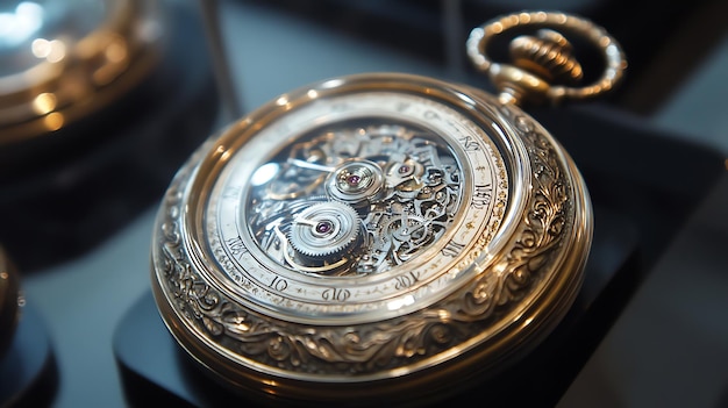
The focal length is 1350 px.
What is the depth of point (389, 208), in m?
0.15
